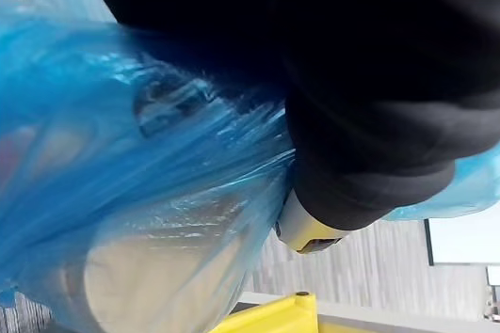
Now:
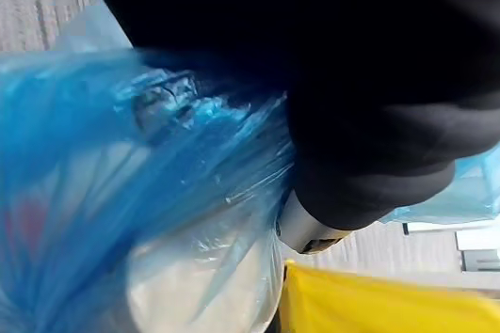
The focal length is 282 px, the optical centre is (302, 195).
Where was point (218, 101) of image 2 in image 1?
[263, 199]
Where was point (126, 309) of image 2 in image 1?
moved
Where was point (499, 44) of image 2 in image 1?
on the gripper
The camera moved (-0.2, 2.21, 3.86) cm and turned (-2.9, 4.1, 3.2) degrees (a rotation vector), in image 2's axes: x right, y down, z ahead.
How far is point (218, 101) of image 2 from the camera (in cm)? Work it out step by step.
Match in image 1: (263, 199)
Lens distortion: small
With the camera's turn undone = (263, 199) rotated by (2.9, -4.1, -3.2) degrees = (242, 187)
Disparity in y = 187 − 101 = 86 px
Pixels from centre = 187 − 195 = -8 px
Depth = (focal length × move down − pixels from centre × move ahead) ÷ disparity = (282 × 2.21 − (-8) × 3.86) ÷ 86 = (623.22 − (-30.88)) ÷ 86 = 654.1 ÷ 86 = 7.6 cm
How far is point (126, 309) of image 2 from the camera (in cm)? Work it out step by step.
Match in image 1: it moved, so can't triangulate
Depth ≈ 8.4 cm
